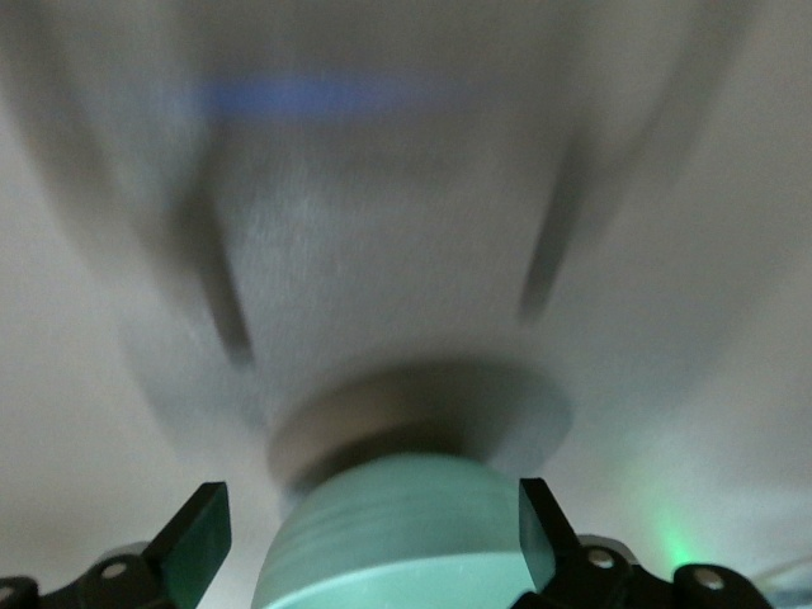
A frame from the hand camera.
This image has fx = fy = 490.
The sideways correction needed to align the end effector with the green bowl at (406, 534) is 10 mm to the right.
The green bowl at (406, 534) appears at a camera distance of 157 mm.
